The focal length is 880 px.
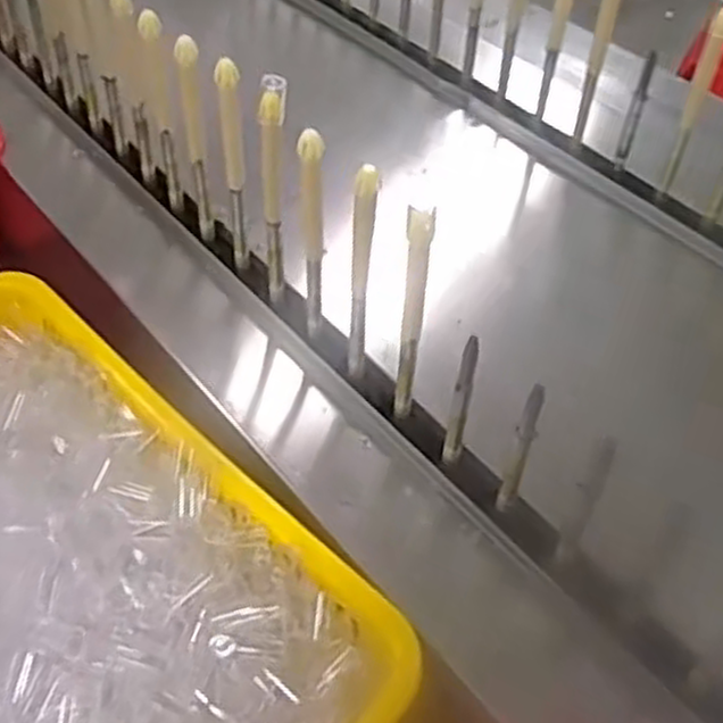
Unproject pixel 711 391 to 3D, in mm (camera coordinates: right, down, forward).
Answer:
(298, 24, 767)

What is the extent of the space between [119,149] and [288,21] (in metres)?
0.427

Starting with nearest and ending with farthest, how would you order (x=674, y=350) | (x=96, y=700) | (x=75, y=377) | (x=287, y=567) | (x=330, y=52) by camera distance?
(x=96, y=700) → (x=287, y=567) → (x=75, y=377) → (x=674, y=350) → (x=330, y=52)

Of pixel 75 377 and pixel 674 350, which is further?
pixel 674 350

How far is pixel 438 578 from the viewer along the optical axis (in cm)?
60.2

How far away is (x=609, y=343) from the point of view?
2.672ft

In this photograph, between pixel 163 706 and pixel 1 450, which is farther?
pixel 1 450

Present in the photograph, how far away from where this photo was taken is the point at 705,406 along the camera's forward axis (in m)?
0.765

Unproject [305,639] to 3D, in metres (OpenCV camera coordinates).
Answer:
(-0.036, 0.171, 0.567)

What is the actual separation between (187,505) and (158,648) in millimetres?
93

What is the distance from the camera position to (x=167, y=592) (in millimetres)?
570

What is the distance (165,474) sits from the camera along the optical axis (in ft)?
2.012

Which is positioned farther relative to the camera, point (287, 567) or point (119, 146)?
point (119, 146)

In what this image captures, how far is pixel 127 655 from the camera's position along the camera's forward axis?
54.8 cm

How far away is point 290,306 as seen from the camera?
732 millimetres

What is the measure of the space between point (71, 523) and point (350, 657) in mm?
204

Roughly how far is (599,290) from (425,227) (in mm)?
366

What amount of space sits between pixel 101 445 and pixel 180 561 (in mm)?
104

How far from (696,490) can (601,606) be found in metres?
0.221

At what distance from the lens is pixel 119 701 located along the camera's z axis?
53.5cm

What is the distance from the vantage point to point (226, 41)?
1.235 meters

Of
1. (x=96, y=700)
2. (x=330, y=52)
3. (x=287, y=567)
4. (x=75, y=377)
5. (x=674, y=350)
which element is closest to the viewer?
(x=96, y=700)

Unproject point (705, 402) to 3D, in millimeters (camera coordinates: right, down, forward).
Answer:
(292, 33, 766)
